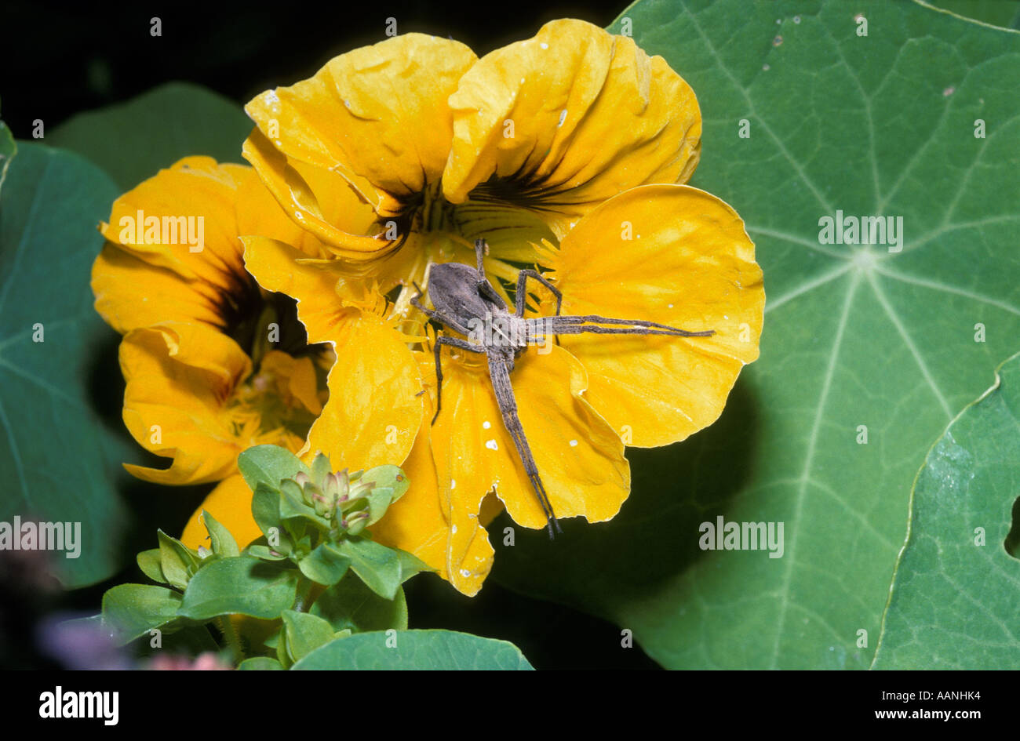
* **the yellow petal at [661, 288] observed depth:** 15 cm
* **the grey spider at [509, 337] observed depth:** 15 cm
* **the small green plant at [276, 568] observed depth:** 13 cm
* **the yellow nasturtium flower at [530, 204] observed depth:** 15 cm
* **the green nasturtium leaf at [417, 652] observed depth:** 13 cm
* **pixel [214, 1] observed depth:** 19 cm
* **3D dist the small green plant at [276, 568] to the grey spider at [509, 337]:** 4 cm
